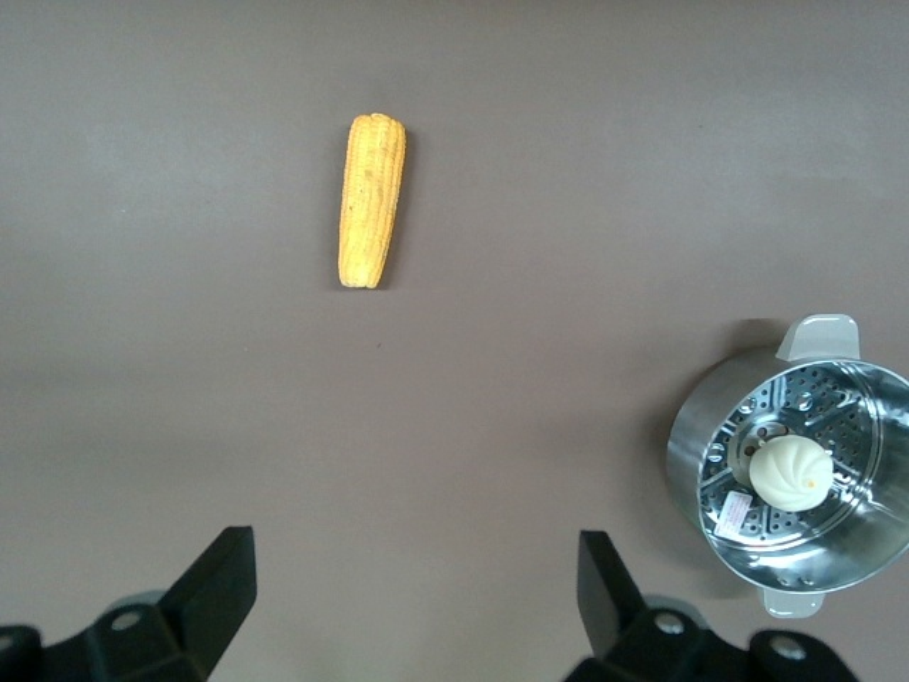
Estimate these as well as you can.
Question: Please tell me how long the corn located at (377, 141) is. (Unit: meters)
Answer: 0.15 m.

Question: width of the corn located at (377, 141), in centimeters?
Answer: 5 cm.

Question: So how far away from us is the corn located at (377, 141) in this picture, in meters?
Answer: 0.48 m.

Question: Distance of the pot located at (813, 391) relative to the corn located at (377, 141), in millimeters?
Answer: 515 mm.

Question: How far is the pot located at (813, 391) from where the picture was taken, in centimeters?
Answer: 58 cm.

